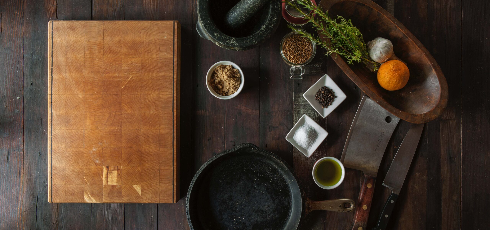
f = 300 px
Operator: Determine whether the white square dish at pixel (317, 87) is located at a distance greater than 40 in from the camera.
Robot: No.
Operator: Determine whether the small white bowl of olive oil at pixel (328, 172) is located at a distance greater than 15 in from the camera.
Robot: Yes.
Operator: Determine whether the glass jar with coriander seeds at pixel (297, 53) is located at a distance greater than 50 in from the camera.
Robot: No.
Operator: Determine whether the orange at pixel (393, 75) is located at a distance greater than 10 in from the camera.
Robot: Yes.
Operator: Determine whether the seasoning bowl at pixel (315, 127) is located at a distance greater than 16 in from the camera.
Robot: Yes.
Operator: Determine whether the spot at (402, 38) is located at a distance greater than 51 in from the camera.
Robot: No.
